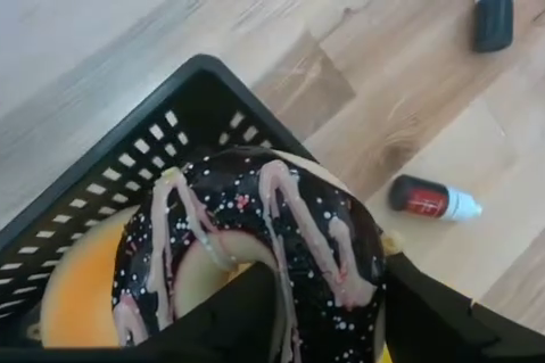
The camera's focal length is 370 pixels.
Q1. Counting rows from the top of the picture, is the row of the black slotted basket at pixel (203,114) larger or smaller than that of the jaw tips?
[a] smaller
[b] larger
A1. a

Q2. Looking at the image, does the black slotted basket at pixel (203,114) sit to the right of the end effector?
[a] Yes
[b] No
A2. b

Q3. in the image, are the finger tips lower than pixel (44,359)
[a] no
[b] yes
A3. a

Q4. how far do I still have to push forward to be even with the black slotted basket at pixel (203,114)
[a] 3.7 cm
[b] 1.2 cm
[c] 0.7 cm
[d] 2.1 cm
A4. a

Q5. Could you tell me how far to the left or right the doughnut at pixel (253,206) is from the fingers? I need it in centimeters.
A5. Left: 2.0 cm

